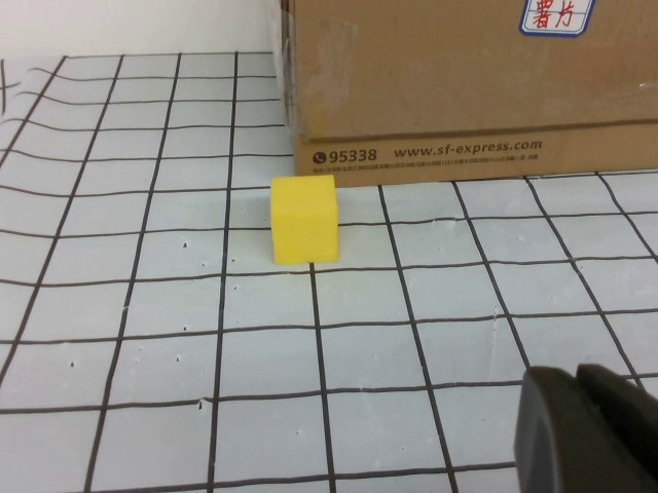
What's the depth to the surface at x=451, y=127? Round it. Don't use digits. fifteen inches
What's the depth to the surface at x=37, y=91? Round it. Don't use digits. nineteen inches
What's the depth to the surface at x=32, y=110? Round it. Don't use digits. eighteen inches
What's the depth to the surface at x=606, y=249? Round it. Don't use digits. fourteen inches
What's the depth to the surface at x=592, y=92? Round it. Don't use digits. fourteen inches
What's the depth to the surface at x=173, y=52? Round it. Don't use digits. twenty-one inches
